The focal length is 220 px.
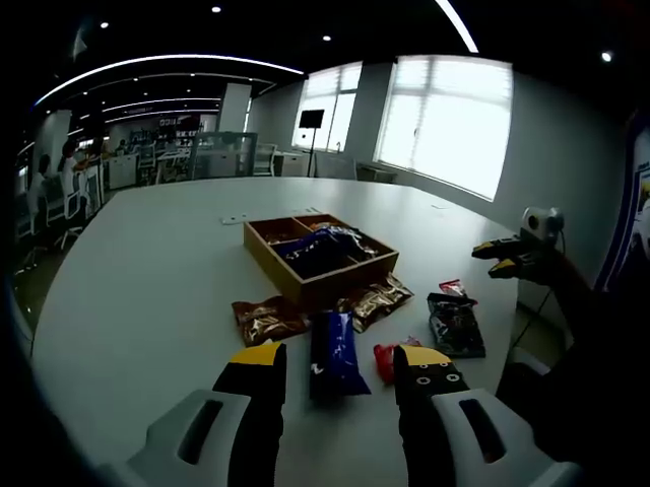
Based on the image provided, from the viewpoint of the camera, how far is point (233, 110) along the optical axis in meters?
3.959

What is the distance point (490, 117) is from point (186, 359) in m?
2.773

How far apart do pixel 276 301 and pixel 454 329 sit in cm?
23.8

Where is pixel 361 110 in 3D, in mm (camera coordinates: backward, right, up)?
(-2756, 369, 2090)

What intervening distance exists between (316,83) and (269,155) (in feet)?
6.739

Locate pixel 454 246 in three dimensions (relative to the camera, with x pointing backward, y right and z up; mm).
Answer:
(-606, 374, 4)

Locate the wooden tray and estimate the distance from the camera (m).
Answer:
[319,257], 0.304 m

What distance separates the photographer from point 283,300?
10.16 inches

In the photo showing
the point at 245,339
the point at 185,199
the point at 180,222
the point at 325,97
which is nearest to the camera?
the point at 245,339

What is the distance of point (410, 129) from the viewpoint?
2326 mm

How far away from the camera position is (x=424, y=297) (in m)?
0.331

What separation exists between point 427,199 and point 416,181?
113.1 cm

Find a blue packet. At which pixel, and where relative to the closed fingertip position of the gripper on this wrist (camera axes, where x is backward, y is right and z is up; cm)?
[335, 353], offset (-3.7, 0.2, -3.8)

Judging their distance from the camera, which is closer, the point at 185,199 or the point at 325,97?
the point at 185,199

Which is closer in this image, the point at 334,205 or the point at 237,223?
the point at 237,223

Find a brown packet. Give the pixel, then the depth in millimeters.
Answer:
[268,319], 223 millimeters

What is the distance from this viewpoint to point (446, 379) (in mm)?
63

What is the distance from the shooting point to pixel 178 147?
3488mm

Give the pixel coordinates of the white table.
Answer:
(152, 264)

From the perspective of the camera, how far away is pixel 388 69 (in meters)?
2.227

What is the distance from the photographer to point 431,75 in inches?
73.89
